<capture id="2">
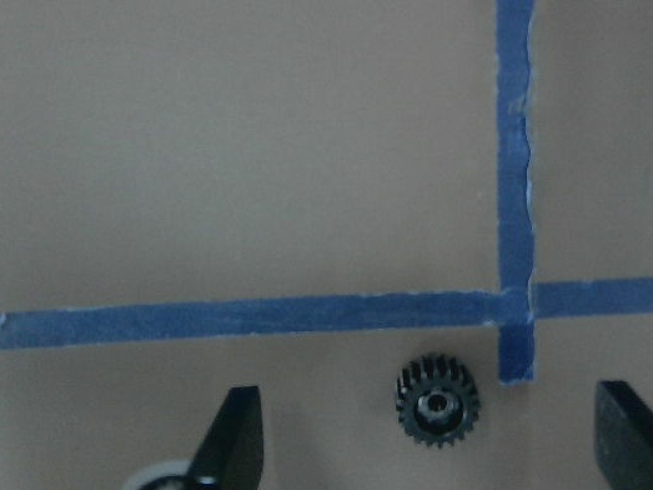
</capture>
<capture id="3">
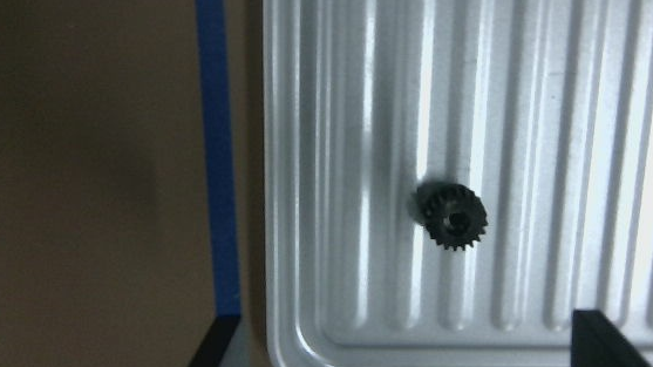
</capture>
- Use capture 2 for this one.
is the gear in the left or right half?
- right
